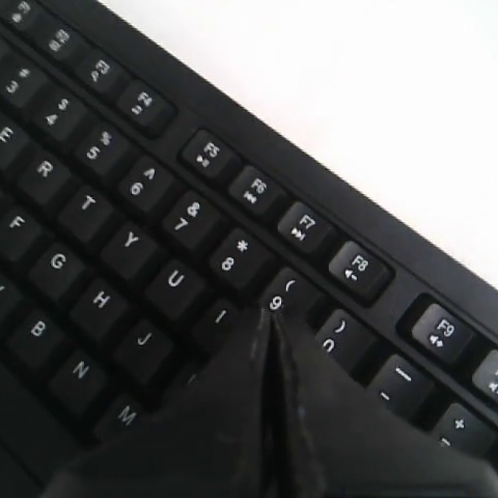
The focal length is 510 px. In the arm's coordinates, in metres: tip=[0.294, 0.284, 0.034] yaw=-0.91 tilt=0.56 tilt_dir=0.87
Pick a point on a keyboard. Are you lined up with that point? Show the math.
Keyboard: pixel (117, 208)
Where the gripper would land: (278, 364)
Gap right in the picture ≈ -0.051 m
Gap up in the picture ≈ 0.046 m
Picture right, in the arm's axes = (cos(yaw), sin(yaw)) = (cos(-0.91), sin(-0.91)) = (0.614, -0.790)
Picture up, in the arm's axes = (-sin(yaw), cos(yaw)) = (0.790, 0.614)
Move = gap right * picture right + gap up * picture up = -0.051 * (0.614, -0.790) + 0.046 * (0.790, 0.614) = (0.005, 0.069) m
Target = tip + move = (0.294, 0.284) + (0.005, 0.069) = (0.299, 0.353) m
Distance to move = sqrt(0.005^2 + 0.069^2) = 0.069 m
Lined up (within 0.02 m)? 0.069 >= 0.02, so no
